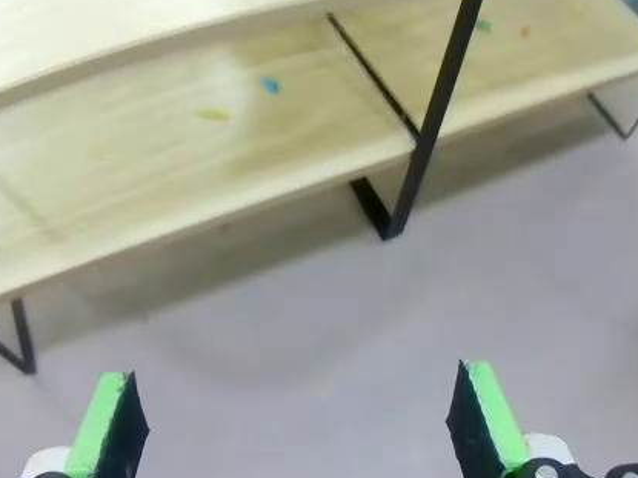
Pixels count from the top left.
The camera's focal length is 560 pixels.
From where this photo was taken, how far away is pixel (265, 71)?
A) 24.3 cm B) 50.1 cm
B
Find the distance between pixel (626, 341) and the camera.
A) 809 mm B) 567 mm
B
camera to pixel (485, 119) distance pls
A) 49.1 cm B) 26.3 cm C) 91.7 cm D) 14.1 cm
A
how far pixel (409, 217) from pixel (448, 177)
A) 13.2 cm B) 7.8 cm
B
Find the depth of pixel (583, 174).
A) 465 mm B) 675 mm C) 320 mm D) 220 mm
B
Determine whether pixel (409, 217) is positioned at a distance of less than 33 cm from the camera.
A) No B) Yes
A
